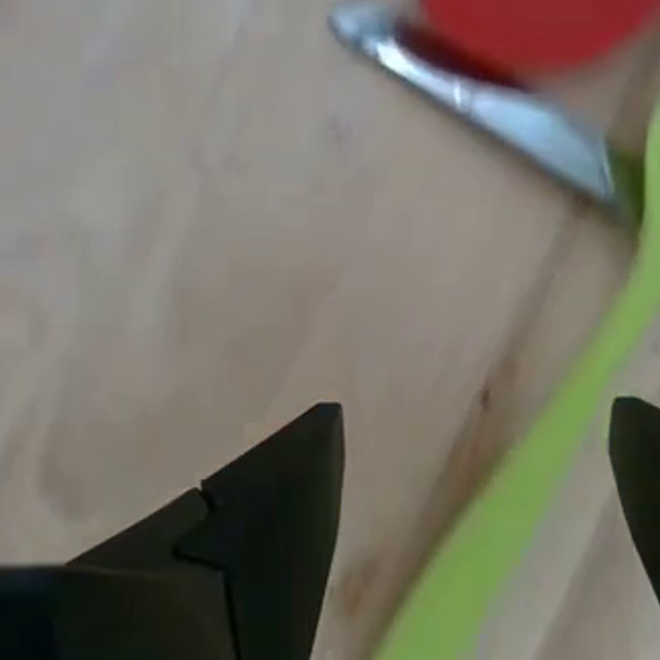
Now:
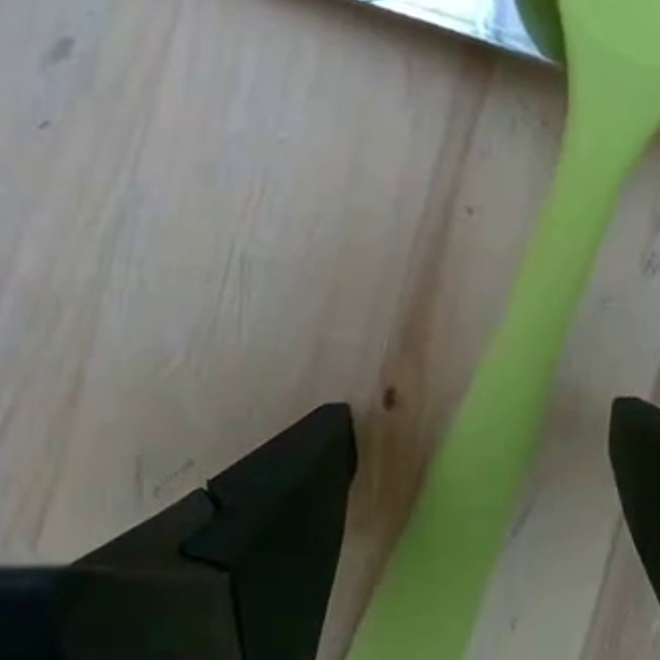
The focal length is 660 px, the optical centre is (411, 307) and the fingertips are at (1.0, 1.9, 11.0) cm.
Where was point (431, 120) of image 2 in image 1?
[545, 236]
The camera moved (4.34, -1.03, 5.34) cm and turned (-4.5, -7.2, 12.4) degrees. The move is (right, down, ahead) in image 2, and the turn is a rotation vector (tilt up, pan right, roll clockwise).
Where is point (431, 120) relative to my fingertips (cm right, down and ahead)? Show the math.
In image 1: (545, 236)
Lens distortion: small
With the camera's turn undone = (545, 236) rotated by (4.5, 7.2, -12.4) degrees = (611, 142)
Disparity in x = 611 - 431 = 180 px
Pixels from centre = 611 - 411 = 200 px
Depth = (focal length × move right - pixels from centre × move ahead) / disparity = (660 × 4.34 - 200 × 5.34) / 180 = (2864.4 - 1068) / 180 = 1796.4 / 180 = 10.0 cm
Right of the camera = (x - centre x) × depth / focal length = (431 - 411) × 10.0 / 660 = 0.3 cm
Down from the camera = (y - centre y) × depth / focal length = (120 - 307) × 10.0 / 660 = -2.8 cm
From the fingertips = (right, down, depth) - fingertips = (0.3, -2.8, 10.0) - (1.0, 1.9, 11.0) = (-0.7, -4.7, -1.0) cm
Between the fingers? no
